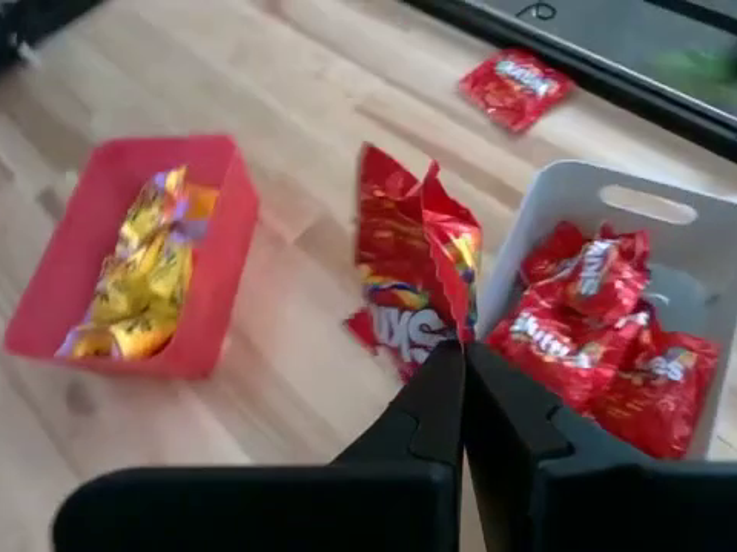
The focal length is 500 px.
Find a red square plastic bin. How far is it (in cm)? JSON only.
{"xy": [218, 244], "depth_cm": 36.2}
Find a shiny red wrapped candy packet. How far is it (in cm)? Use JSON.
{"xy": [413, 276], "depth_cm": 12.0}
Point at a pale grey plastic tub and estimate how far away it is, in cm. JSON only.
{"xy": [730, 230], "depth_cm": 29.5}
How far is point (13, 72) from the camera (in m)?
0.576
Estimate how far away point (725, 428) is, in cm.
30.6
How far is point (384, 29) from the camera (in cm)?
51.9
